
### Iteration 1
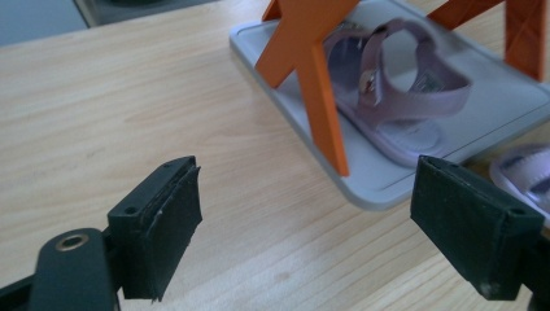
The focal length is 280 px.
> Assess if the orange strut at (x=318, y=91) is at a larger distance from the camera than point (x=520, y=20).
Nope.

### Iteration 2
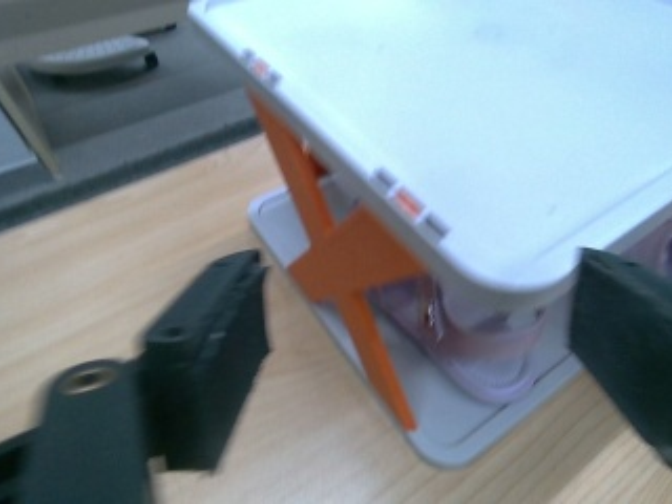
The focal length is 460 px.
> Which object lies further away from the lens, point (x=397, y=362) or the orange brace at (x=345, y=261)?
Point (x=397, y=362).
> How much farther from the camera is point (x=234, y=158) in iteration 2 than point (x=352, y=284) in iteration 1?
28.3 centimetres.
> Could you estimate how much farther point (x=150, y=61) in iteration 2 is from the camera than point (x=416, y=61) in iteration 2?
About 155.3 centimetres.
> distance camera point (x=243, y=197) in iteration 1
About 20.4 centimetres.
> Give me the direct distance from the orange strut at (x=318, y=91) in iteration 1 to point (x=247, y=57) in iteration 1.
About 13.7 centimetres.
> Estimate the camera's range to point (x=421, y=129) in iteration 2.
About 17.6 centimetres.
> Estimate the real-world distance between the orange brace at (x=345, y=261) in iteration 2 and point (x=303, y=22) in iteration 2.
About 13.1 centimetres.
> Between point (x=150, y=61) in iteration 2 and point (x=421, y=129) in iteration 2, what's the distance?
About 187.1 centimetres.
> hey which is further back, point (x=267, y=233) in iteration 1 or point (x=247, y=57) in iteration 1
Point (x=247, y=57) in iteration 1.
